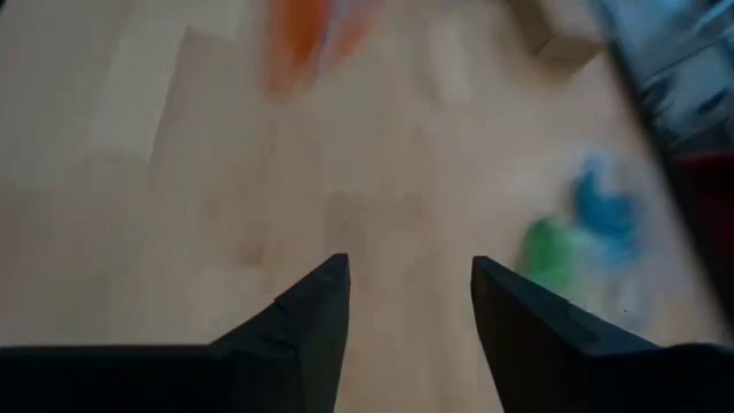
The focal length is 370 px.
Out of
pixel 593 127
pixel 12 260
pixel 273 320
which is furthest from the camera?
pixel 593 127

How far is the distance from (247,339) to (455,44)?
481 mm

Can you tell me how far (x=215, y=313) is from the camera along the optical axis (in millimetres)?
240

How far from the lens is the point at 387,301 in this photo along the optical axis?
0.287 m

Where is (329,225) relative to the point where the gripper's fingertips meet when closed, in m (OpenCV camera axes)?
(-0.044, -0.005, 0.187)

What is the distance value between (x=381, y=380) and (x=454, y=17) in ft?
1.477

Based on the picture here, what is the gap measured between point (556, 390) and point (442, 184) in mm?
304

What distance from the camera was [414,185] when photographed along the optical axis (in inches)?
13.63

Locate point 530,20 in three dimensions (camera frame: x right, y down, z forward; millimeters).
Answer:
(221, -260, 510)

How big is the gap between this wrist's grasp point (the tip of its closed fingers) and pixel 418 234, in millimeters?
217

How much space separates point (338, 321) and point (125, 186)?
23.3 cm

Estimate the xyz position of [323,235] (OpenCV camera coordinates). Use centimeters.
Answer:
(-3.7, 2.2, 29.1)

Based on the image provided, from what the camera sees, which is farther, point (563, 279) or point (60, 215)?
point (563, 279)

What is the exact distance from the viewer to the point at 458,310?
1.008 feet

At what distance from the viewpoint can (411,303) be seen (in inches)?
11.59

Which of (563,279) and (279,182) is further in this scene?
(563,279)

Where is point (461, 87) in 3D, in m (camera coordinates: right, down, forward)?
(0.106, -0.140, 0.433)

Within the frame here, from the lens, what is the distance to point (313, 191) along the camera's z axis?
11.98 inches

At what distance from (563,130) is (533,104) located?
0.051 m

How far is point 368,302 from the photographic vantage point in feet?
0.925

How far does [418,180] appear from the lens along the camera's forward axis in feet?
1.148

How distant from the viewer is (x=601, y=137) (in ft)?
1.644

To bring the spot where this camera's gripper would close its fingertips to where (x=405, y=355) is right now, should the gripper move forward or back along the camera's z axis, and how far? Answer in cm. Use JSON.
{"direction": "forward", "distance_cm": 16.6}

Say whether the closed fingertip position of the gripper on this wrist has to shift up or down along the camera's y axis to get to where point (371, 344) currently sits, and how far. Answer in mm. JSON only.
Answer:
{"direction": "down", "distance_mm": 81}

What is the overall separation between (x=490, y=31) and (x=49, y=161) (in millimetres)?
507

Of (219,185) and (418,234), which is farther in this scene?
(418,234)

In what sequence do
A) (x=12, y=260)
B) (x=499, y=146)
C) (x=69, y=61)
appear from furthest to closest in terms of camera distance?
(x=499, y=146)
(x=69, y=61)
(x=12, y=260)
